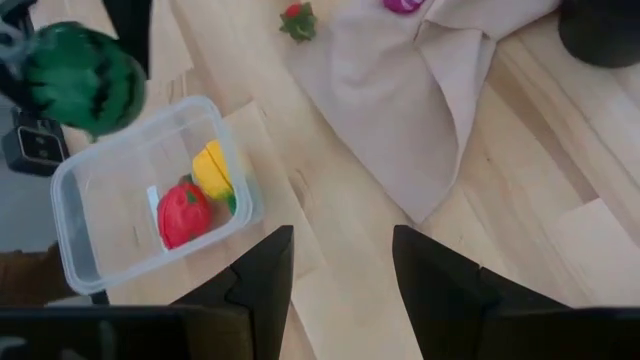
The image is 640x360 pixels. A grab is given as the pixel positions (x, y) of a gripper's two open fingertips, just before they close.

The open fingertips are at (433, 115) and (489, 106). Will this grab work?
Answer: Yes

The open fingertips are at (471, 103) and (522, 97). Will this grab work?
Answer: No

